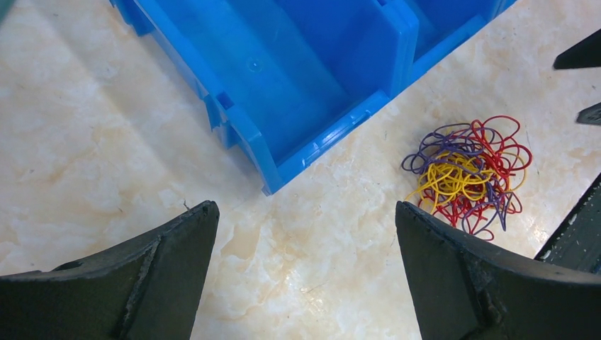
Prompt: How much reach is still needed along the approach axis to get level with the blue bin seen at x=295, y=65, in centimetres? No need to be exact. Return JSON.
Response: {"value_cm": 21}

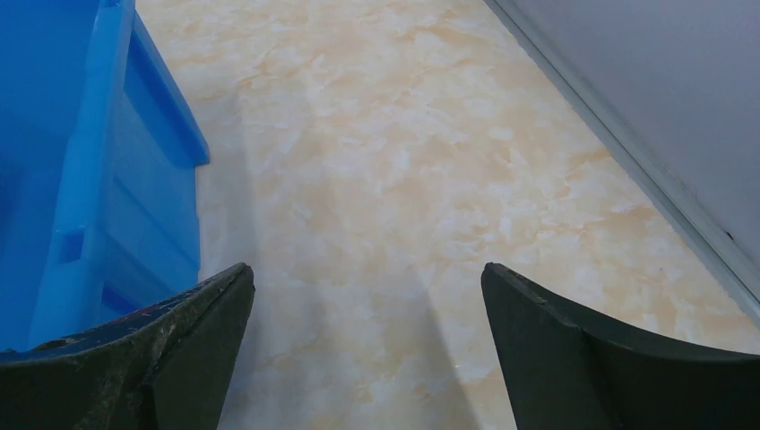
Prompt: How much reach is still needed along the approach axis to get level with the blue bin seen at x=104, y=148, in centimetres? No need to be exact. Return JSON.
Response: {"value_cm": 2}

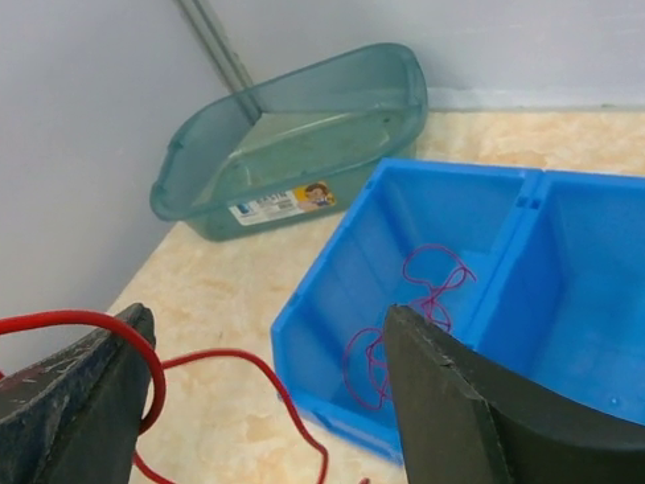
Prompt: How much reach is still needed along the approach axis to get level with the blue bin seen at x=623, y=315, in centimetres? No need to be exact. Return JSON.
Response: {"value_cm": 17}

